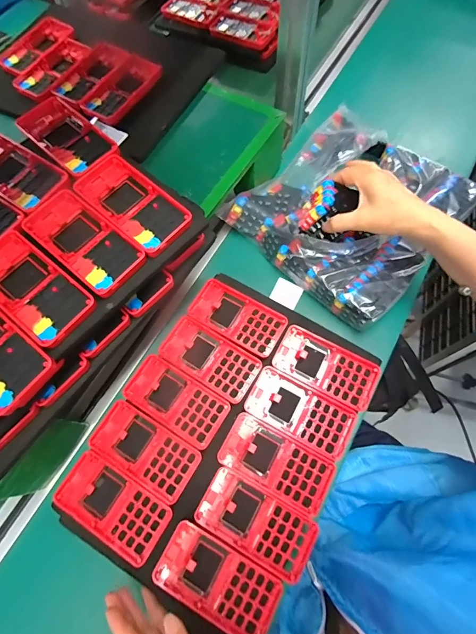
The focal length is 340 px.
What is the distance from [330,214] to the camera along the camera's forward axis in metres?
0.45

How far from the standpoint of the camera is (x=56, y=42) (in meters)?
0.56

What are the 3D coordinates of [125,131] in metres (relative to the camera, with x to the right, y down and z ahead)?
(-0.160, -0.265, 0.490)

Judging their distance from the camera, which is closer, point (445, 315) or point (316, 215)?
point (316, 215)

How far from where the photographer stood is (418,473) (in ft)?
1.55

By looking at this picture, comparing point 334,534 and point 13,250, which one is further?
point 334,534

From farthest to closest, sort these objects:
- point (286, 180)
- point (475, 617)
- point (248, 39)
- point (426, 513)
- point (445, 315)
point (445, 315)
point (248, 39)
point (286, 180)
point (426, 513)
point (475, 617)

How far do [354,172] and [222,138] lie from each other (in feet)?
0.64

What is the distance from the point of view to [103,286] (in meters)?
0.33

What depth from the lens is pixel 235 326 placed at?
0.45 meters

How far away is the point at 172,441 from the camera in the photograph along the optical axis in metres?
0.40

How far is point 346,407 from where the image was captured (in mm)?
407

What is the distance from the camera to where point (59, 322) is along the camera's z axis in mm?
318

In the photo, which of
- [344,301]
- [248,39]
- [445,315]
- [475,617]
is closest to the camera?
[475,617]

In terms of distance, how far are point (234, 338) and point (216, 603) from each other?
0.28m

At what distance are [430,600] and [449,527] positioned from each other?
99 millimetres

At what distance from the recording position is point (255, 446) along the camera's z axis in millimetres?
382

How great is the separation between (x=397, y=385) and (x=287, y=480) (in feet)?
1.26

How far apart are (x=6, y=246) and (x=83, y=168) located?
0.386 feet

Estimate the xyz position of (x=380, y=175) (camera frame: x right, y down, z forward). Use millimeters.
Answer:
(170, -169, 409)

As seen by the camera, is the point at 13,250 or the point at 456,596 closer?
the point at 456,596

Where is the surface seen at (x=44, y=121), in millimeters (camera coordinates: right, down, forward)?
(-227, -230, 403)

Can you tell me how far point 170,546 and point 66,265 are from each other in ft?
1.01
